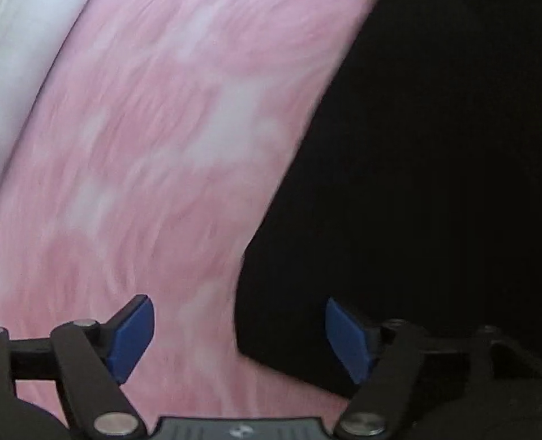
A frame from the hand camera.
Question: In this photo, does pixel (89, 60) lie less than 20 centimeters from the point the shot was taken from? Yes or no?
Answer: no

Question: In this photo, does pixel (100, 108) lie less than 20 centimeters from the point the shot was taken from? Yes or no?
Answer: no

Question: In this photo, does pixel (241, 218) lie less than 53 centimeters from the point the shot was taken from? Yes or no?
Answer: yes

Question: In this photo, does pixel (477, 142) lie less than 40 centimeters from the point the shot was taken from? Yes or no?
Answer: yes

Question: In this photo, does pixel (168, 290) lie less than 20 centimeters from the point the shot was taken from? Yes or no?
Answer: no

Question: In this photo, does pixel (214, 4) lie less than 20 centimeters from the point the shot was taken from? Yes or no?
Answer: no

